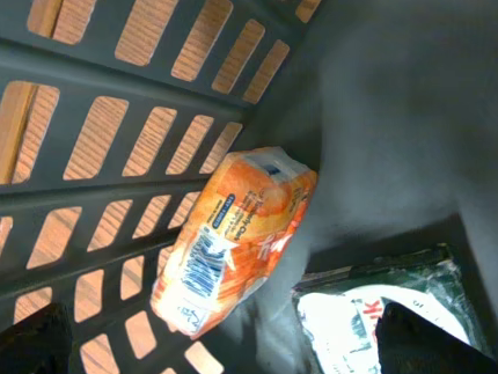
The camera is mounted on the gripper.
**Question:** Is the green packet located at the right of the gripper, in this picture?
**Answer:** yes

**Question:** Does the TCP fall short of the green packet after 0.1 meters along its heading?
**Answer:** no

